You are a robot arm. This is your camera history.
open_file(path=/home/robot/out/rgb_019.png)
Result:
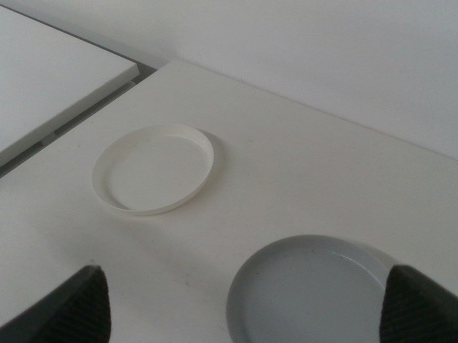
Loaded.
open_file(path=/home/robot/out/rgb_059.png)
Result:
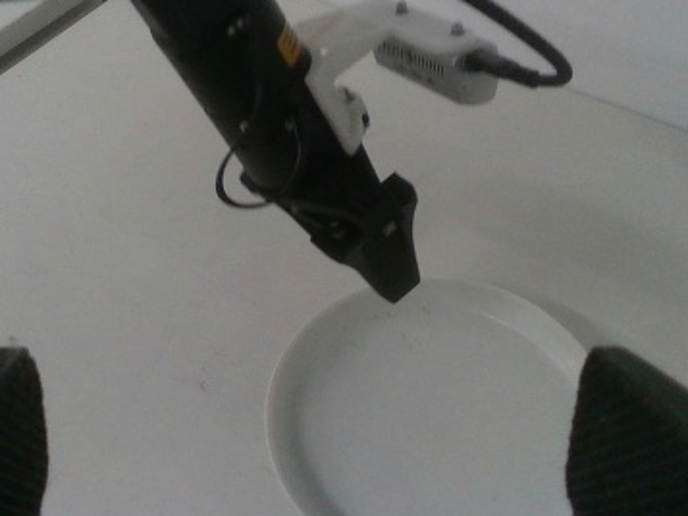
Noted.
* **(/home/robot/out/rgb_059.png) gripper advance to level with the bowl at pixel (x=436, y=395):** 0.34 meters
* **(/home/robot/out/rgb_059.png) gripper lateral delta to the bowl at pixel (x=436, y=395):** right 0.09 meters
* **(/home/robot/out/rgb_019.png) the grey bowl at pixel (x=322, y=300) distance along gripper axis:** 0.33 meters
